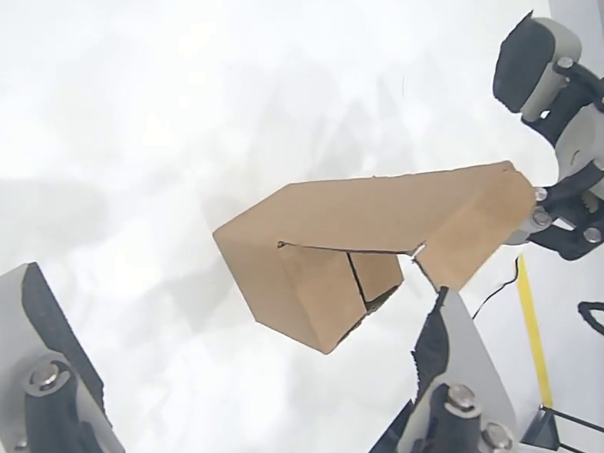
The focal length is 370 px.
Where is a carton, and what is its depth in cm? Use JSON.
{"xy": [323, 246], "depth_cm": 17.0}
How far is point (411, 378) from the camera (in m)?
0.417
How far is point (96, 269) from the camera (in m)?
0.220
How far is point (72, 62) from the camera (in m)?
0.197
